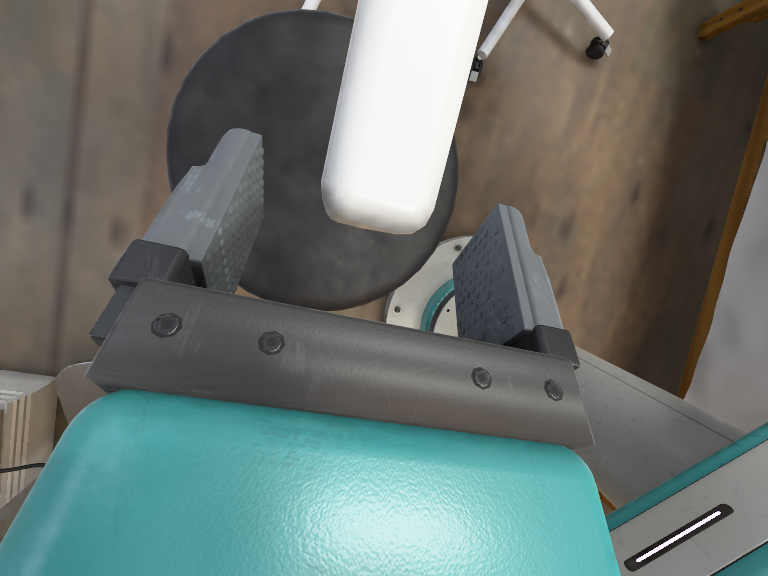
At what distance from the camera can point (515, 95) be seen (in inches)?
36.82

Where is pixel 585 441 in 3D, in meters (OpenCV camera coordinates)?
(0.042, 0.032, 0.069)

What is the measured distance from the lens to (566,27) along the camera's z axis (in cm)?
92.2

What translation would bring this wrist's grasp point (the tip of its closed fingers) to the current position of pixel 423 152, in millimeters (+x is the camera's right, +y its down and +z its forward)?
(17, -17, -14)

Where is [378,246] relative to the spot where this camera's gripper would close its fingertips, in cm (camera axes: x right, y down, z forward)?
(-0.3, -1.9, 26.4)

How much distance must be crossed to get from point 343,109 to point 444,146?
0.037 m

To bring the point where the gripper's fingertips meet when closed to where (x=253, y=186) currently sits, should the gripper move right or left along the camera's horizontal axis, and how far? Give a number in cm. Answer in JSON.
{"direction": "left", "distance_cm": 3.8}

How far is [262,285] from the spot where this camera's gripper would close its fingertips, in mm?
287

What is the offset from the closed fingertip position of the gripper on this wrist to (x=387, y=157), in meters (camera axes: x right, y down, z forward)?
(0.005, -0.014, -0.016)

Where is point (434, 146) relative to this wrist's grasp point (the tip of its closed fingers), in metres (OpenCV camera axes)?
(0.021, -0.019, -0.013)

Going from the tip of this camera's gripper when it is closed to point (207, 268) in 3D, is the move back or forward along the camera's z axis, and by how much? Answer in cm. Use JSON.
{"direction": "back", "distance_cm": 4.8}

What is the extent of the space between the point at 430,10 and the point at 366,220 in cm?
6.9

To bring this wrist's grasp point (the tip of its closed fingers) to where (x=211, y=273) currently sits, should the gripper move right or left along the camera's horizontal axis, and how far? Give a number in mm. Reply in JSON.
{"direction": "left", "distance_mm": 38}

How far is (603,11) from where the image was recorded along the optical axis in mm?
930

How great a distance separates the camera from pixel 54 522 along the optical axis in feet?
0.135

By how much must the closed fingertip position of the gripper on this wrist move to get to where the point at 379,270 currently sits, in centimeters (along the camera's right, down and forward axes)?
(-0.2, 0.9, 27.0)

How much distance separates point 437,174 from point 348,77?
43 mm

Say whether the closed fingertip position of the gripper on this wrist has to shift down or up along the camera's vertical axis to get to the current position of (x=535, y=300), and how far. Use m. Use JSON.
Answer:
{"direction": "down", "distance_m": 0.033}

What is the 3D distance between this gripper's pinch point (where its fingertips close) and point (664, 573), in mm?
313

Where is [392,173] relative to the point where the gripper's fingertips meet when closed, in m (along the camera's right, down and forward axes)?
(0.007, -0.009, -0.014)
